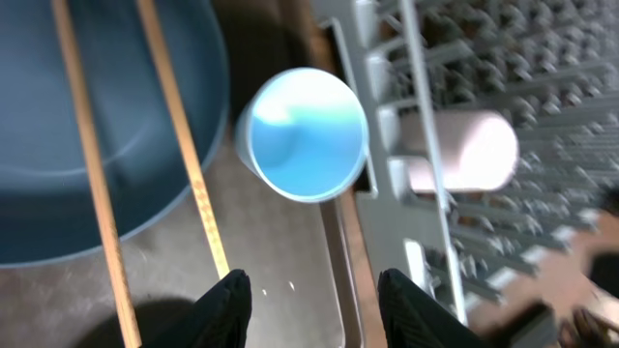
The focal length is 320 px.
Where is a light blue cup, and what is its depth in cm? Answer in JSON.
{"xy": [302, 126], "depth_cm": 23.9}
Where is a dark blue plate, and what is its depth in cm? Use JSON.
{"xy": [48, 220], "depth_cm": 18.4}
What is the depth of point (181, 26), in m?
0.20
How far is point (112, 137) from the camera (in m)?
0.21
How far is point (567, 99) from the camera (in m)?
0.42
